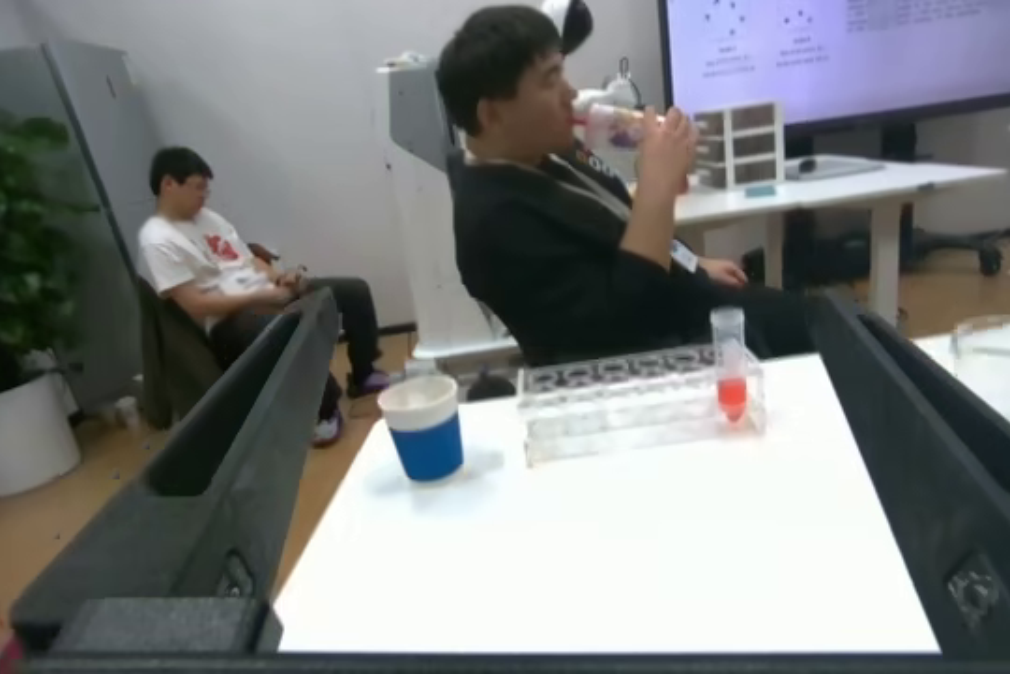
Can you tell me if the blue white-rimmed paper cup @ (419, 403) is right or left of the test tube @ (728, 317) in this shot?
left
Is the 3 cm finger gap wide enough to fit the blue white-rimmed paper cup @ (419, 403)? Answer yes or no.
no
